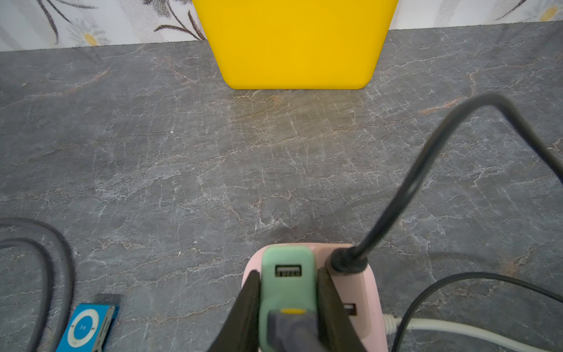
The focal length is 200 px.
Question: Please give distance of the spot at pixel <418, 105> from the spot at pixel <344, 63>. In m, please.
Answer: 0.107 m

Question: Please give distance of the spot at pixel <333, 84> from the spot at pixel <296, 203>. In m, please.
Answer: 0.157 m

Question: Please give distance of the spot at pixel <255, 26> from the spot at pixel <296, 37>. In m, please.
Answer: 0.045 m

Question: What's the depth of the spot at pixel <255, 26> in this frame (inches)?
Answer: 8.3 in

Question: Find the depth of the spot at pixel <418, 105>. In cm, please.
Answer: 24.9 cm

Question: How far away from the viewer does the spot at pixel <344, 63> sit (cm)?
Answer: 23.5 cm

